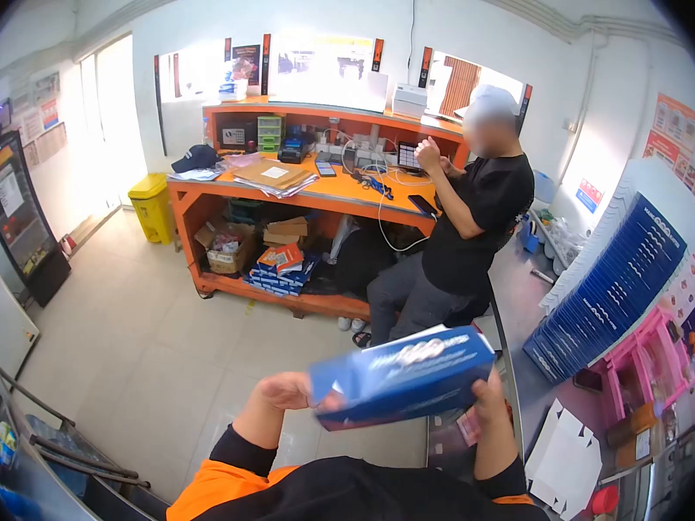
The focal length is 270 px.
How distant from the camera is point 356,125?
1546 millimetres

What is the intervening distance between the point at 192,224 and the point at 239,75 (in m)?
0.958

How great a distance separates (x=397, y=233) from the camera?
1852mm

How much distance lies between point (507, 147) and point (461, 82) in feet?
6.792

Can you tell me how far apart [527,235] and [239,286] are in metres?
1.699

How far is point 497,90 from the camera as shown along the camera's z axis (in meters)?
0.696

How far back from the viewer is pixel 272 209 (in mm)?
1884

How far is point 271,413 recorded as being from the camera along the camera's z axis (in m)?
0.311

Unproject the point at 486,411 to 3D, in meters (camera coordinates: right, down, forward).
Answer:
(0.197, 0.210, 0.293)

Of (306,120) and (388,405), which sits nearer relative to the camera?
(388,405)

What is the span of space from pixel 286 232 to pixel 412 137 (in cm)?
103.3

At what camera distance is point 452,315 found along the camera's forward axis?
37.83 inches

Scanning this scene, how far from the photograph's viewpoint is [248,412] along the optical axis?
303 millimetres

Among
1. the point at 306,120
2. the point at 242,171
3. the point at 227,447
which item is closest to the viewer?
the point at 227,447

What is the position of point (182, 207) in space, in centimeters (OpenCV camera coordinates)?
(-93.7, -31.0, 129.4)

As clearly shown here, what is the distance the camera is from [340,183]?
1.213 meters

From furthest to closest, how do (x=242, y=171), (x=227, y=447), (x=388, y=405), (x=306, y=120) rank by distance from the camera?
(x=306, y=120) → (x=242, y=171) → (x=227, y=447) → (x=388, y=405)

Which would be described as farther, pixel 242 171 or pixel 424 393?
pixel 242 171

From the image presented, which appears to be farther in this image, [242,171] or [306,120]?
[306,120]

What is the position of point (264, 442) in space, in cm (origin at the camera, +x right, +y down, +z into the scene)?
(-11.7, 26.4, 30.7)

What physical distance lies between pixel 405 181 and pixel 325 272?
906 mm

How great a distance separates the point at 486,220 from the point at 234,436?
901 mm

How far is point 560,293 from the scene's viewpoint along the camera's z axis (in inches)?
24.03
